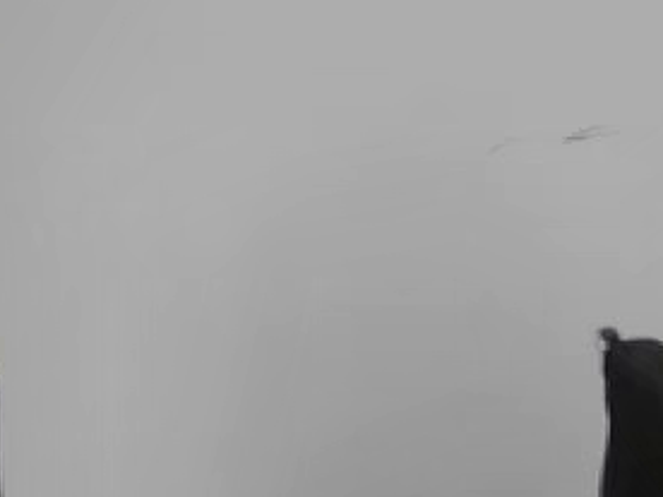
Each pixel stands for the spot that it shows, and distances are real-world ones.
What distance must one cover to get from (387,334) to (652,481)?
0.830ft

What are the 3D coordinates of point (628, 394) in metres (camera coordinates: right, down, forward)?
(0.027, 0.013, 0.110)

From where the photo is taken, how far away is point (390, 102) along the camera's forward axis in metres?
0.404

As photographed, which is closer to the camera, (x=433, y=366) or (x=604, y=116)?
(x=433, y=366)

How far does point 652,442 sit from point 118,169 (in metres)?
0.304

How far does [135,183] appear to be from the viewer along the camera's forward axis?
38.7 cm

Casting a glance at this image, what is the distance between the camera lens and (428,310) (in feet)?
1.191

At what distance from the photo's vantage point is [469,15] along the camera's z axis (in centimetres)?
42.4

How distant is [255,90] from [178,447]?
0.131 m

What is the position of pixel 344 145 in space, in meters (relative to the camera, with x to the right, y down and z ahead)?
(0.004, -0.035, 0.394)

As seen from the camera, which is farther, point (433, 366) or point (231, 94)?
point (231, 94)

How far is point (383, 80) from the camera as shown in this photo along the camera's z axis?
409mm

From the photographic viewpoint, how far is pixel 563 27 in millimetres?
420

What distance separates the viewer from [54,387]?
1.150ft

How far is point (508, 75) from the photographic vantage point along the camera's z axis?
41.0 centimetres

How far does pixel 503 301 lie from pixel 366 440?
0.062m

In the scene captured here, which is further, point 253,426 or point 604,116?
point 604,116

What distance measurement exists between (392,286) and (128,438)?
0.302 ft

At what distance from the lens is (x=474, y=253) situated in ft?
1.225

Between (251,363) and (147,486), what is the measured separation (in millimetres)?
47

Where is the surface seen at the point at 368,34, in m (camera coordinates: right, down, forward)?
(0.013, -0.077, 0.419)
